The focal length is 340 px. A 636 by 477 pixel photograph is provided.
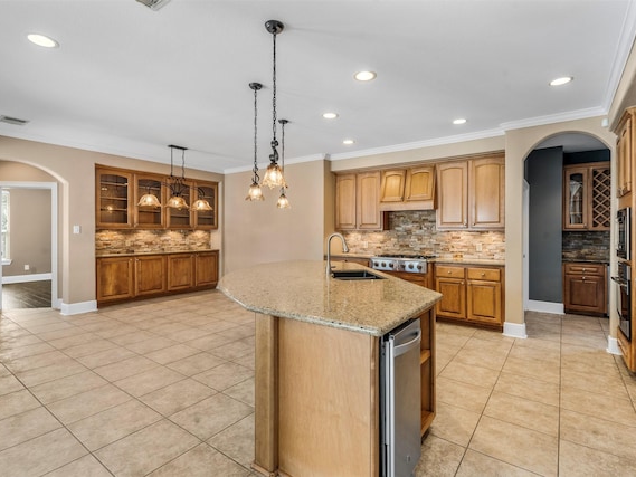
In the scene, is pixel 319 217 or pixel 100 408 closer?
pixel 100 408

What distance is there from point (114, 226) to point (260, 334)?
17.3ft

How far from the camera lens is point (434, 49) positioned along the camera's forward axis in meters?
2.48

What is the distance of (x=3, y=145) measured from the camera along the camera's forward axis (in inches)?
187

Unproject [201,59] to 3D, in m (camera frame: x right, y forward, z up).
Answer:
(-0.92, 2.73, 1.43)

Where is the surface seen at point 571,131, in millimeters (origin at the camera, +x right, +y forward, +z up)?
(2915, 3724, 1230)

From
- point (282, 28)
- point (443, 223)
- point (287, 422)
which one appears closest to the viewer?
point (287, 422)

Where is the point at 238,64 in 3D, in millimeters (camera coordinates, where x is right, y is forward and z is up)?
(-643, 2777, 1426)

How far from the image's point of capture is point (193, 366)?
331 cm

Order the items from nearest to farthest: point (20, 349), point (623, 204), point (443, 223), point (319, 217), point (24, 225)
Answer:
1. point (623, 204)
2. point (20, 349)
3. point (443, 223)
4. point (319, 217)
5. point (24, 225)

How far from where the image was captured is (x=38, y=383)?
299 cm

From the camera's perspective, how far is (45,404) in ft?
8.63

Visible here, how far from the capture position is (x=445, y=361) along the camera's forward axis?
3329 millimetres

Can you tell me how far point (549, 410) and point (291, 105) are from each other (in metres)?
3.60

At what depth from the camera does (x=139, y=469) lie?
192cm

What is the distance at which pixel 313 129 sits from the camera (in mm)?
4487

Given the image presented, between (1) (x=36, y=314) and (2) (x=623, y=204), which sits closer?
(2) (x=623, y=204)

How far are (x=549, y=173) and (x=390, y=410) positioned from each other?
534 cm

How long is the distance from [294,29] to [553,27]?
174 centimetres

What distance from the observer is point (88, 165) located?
5552 mm

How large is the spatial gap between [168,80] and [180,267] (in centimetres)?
445

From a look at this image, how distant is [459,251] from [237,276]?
12.0ft

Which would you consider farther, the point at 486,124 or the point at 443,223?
the point at 443,223
